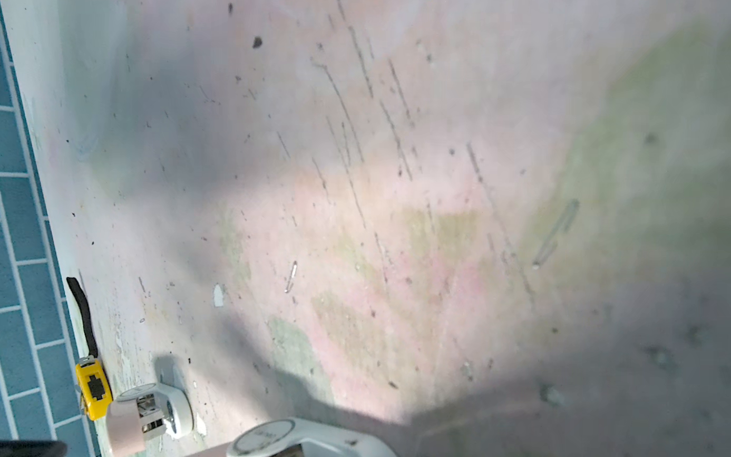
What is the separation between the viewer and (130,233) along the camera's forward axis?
26.0 cm

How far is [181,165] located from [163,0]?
0.064m

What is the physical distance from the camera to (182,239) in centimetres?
19.1

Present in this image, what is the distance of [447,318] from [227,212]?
0.107 m

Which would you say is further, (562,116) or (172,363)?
(172,363)

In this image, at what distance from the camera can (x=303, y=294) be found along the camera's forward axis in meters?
0.119

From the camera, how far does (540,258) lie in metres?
0.064

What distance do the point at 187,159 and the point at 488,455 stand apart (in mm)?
166

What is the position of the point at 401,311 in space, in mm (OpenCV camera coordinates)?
(10, 20, 89)

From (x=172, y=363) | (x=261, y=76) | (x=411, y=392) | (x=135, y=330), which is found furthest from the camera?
(x=135, y=330)

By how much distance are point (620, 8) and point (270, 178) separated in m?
0.101

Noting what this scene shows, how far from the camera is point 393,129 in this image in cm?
8.7

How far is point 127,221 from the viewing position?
0.261m

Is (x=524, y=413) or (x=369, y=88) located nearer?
(x=524, y=413)

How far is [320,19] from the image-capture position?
102 millimetres

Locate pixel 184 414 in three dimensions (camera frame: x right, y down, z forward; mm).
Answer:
(-111, 108, 214)

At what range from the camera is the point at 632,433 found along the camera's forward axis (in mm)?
54

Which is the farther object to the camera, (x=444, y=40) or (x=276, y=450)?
(x=276, y=450)

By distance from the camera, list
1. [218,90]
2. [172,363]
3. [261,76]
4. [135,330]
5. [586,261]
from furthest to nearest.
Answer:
1. [135,330]
2. [172,363]
3. [218,90]
4. [261,76]
5. [586,261]

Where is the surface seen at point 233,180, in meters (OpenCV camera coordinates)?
(-0.051, -0.016, 0.145)

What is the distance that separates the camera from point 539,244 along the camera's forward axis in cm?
6.4

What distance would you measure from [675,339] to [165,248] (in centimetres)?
22.8

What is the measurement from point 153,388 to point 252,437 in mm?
174
